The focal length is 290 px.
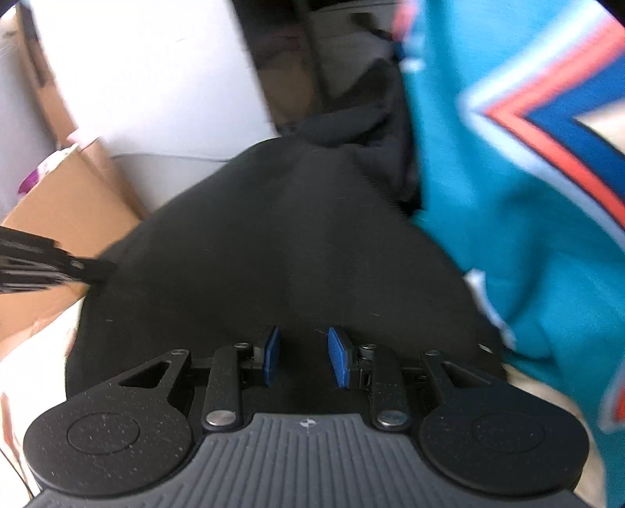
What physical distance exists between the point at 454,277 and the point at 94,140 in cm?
40.0

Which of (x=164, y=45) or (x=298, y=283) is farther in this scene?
(x=164, y=45)

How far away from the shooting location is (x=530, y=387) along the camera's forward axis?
0.432 ft

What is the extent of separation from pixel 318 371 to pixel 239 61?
13.01 inches

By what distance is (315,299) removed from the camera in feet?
0.52

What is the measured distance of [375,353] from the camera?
8.9cm

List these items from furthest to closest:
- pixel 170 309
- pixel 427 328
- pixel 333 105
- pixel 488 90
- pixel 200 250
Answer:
1. pixel 333 105
2. pixel 200 250
3. pixel 170 309
4. pixel 427 328
5. pixel 488 90

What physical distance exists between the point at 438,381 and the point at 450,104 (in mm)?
111

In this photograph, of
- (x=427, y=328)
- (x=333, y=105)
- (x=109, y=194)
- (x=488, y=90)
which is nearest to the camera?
(x=488, y=90)

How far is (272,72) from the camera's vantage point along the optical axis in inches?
20.18

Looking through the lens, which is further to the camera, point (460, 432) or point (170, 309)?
point (170, 309)

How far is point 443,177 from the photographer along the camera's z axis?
0.460ft

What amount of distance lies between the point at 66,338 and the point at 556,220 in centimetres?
49.0

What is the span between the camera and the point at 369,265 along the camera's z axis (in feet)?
0.53

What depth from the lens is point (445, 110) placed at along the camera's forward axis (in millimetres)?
111

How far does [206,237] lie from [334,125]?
21.9cm

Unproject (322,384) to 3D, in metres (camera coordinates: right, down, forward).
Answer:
(0.006, 0.053, 0.121)

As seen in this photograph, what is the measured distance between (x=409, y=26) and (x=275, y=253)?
0.15 meters

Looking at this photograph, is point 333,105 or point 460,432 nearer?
point 460,432

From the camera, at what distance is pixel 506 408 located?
5.1 cm

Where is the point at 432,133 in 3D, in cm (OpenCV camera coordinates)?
(6.4, -6.8, 13.0)

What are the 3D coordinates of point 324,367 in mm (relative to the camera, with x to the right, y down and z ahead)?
(7, 47, 126)

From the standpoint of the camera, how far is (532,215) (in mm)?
89
